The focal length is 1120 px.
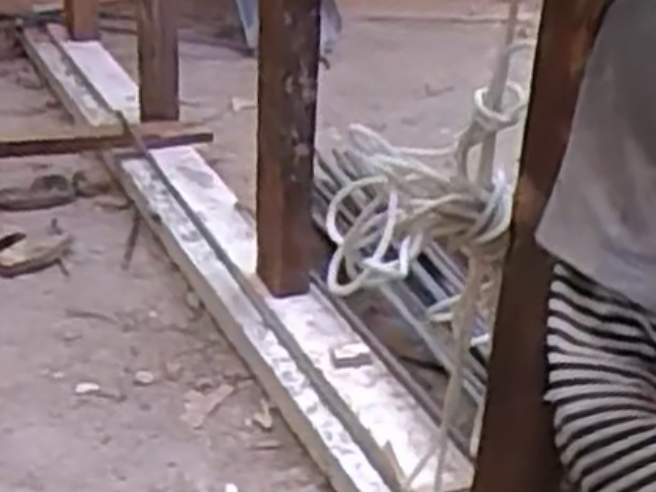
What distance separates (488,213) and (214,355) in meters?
0.507

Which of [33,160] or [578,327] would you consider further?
[33,160]

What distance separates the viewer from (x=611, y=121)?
715 mm

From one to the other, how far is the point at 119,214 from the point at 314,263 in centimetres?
34.5

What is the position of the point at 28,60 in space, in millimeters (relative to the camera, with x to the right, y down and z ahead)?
(-505, -314, 1910)

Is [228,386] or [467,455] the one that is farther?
[228,386]

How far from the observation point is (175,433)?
46.42 inches

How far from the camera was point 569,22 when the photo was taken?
0.751 m

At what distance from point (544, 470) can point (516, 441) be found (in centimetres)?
3.6

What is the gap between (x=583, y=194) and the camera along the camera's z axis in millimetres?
666

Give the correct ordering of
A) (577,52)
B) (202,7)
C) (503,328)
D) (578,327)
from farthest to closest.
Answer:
1. (202,7)
2. (503,328)
3. (577,52)
4. (578,327)

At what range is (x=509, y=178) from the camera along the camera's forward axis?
0.913m

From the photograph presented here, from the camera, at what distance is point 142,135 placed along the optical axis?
1594 mm

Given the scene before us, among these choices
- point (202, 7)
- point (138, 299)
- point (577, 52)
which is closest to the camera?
point (577, 52)

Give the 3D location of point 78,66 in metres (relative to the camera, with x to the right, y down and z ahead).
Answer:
(-0.407, -0.293, 1.846)

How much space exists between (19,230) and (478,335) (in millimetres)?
690

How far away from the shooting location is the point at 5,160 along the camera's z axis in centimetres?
155.5

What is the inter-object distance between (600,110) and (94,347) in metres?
0.771

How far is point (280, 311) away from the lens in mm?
1321

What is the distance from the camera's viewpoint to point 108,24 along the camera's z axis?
1.862 meters

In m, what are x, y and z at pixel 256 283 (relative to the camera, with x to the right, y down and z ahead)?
(-0.085, 0.045, 1.337)

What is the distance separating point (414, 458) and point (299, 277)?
313 millimetres

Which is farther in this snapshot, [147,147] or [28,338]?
[147,147]
